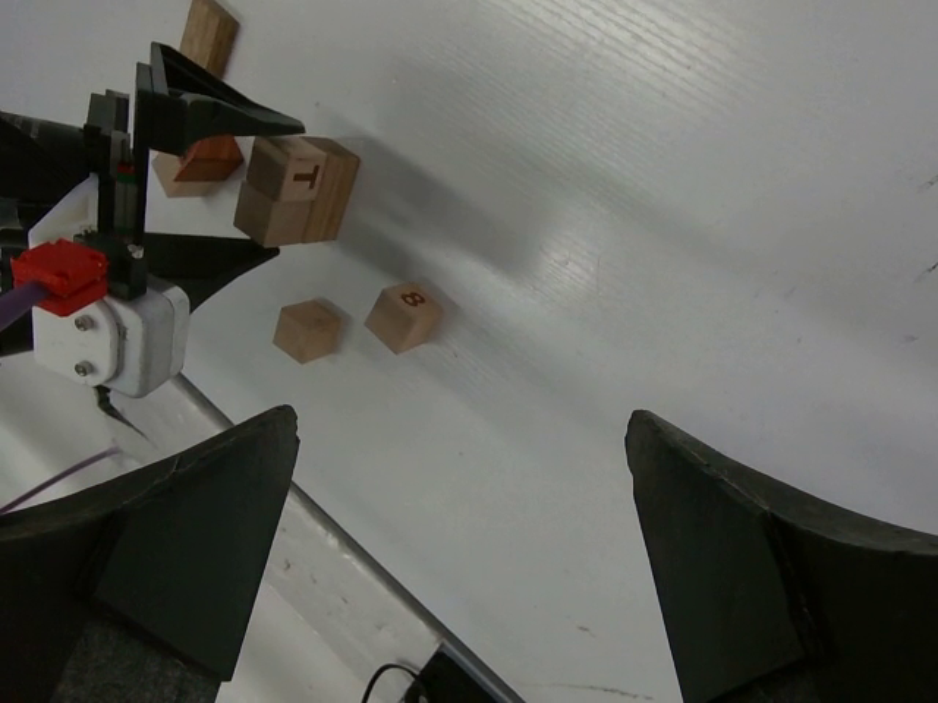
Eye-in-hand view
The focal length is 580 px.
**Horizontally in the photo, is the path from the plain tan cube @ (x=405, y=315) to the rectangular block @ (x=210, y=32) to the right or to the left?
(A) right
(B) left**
B

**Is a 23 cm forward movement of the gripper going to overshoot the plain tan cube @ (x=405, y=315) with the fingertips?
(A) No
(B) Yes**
B

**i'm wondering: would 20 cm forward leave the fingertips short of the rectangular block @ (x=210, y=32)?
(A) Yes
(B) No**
A

